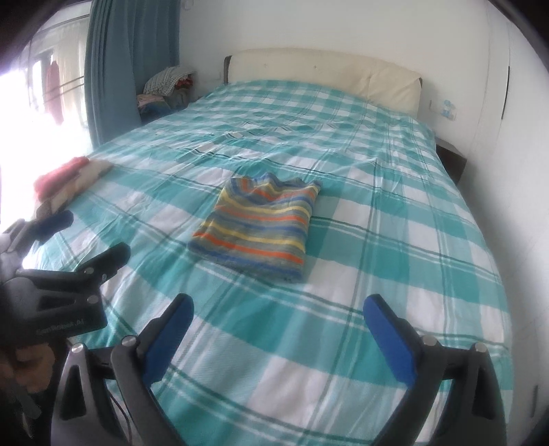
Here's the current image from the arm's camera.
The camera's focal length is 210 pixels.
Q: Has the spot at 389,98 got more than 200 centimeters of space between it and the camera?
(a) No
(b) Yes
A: a
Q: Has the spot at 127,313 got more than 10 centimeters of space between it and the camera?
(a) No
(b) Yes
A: b
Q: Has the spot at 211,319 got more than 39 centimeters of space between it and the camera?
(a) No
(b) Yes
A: a
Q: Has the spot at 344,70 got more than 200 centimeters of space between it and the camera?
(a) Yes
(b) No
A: b
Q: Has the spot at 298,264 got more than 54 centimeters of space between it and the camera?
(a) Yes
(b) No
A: b
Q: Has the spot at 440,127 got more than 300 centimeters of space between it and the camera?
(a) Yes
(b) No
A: b
